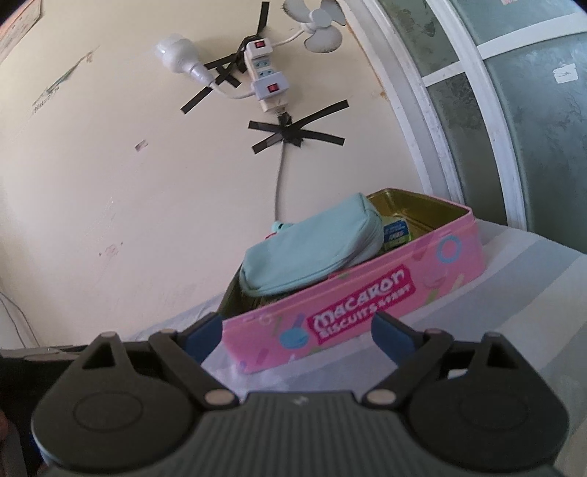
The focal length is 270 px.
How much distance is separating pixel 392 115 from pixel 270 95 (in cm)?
31.5

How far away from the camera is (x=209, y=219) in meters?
0.599

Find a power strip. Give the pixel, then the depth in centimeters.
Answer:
(265, 76), 47.9 centimeters

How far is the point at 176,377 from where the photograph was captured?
0.205 ft

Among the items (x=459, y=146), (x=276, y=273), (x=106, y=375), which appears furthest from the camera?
(x=459, y=146)

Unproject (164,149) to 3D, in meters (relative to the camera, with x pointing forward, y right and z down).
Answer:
(0.542, -0.306, -0.231)

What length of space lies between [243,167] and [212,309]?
0.320m

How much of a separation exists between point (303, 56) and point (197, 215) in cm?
45.8

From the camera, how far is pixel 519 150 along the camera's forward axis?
0.314m

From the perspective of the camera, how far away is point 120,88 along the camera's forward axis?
477 millimetres

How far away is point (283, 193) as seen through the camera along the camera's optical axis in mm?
611

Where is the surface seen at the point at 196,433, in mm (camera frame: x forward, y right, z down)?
(42, -20, 36)

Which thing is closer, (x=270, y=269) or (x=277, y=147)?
(x=270, y=269)

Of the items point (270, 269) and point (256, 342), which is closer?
point (256, 342)

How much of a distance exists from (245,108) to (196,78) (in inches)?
5.30

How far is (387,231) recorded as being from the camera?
361 millimetres

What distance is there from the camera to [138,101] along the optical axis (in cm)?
49.7

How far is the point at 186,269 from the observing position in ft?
2.036
